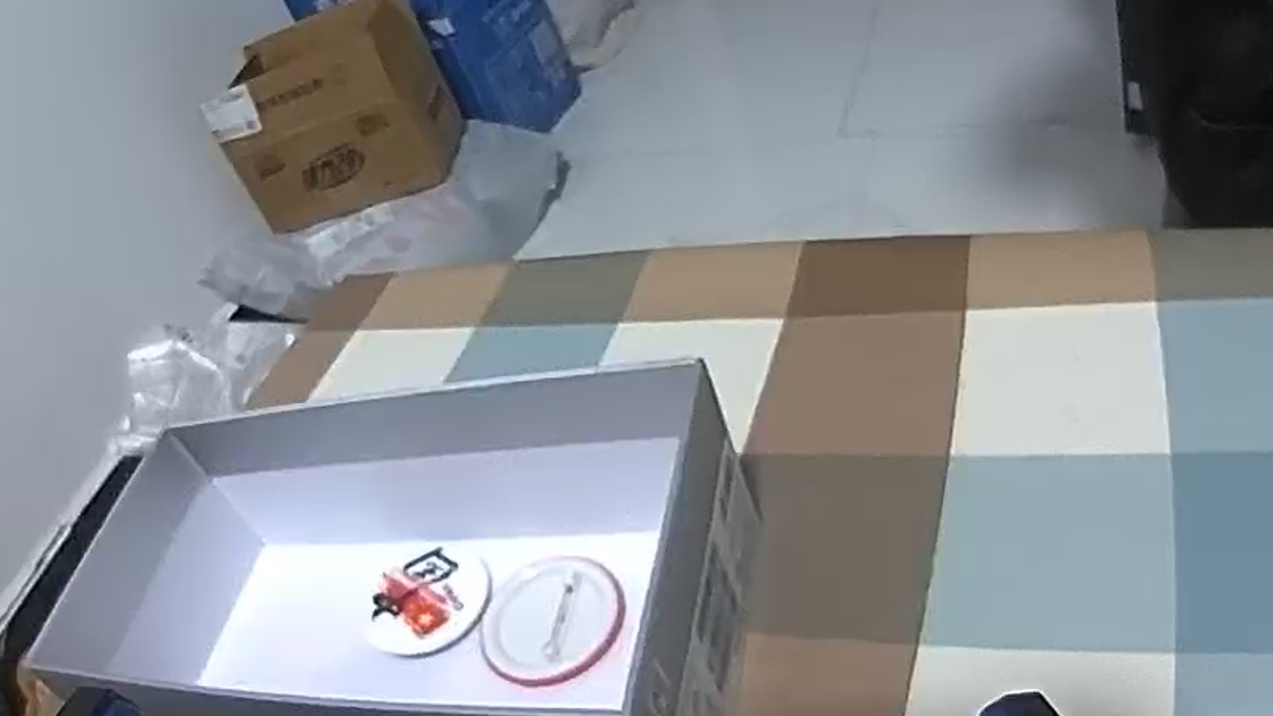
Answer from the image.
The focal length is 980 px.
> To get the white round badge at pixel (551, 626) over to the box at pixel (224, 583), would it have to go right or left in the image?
left
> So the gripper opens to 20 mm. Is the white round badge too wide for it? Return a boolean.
true
